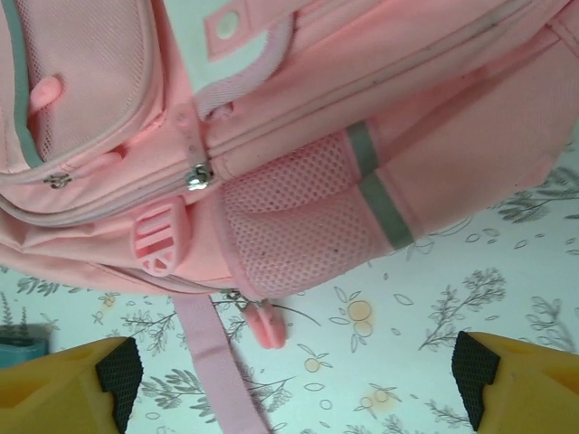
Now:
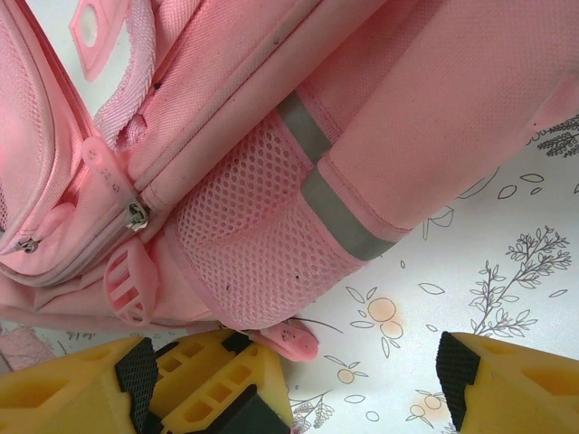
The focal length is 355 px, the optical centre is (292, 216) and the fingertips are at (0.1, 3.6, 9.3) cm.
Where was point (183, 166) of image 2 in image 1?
[260, 147]
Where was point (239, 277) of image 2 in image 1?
[277, 246]
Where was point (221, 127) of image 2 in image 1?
[308, 126]
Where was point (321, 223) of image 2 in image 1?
[370, 211]
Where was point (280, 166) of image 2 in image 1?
[335, 170]
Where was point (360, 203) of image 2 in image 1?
[404, 203]
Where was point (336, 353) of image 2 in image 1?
[309, 343]
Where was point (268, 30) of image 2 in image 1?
[370, 72]
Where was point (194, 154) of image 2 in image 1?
[275, 140]
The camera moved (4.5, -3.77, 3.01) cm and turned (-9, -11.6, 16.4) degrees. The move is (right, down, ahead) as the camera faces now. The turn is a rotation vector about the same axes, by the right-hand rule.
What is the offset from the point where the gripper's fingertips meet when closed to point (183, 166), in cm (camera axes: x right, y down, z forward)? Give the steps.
In image 1: (260, 147)
Lens distortion: small
Corrected for the turn = (260, 147) rotated by (9, 11.6, -16.4) degrees = (304, 90)
Disparity in x = 304 - 183 = 121 px
Pixels from centre = 304 - 292 = 12 px
Depth = (focal length × move right - pixels from centre × move ahead) / disparity = (355 × 4.5 - 12 × 3.01) / 121 = (1597.5 - 36.12) / 121 = 1561.38 / 121 = 12.9 cm
Right of the camera = (x - centre x) × depth / focal length = (183 - 292) × 12.9 / 355 = -4.0 cm
Down from the camera = (y - centre y) × depth / focal length = (166 - 216) × 12.9 / 355 = -1.8 cm
From the fingertips = (right, down, depth) - fingertips = (-4.0, -1.8, 12.9) - (0.1, 3.6, 9.3) = (-4.1, -5.4, 3.6) cm
Between the fingers? no
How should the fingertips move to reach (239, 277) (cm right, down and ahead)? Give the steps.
In image 1: (277, 246)
Lens distortion: small
Corrected for the turn = (277, 246) rotated by (9, 11.6, -16.4) degrees = (350, 183)
Disparity in x = 350 - 239 = 111 px
Pixels from centre = 350 - 292 = 58 px
Depth = (focal length × move right - pixels from centre × move ahead) / disparity = (355 × 4.5 - 58 × 3.01) / 111 = (1597.5 - 174.58) / 111 = 1422.92 / 111 = 12.8 cm
Right of the camera = (x - centre x) × depth / focal length = (239 - 292) × 12.8 / 355 = -1.9 cm
Down from the camera = (y - centre y) × depth / focal length = (277 - 216) × 12.8 / 355 = 2.2 cm
From the fingertips = (right, down, depth) - fingertips = (-1.9, 2.2, 12.8) - (0.1, 3.6, 9.3) = (-2.0, -1.4, 3.5) cm
Between the fingers? no
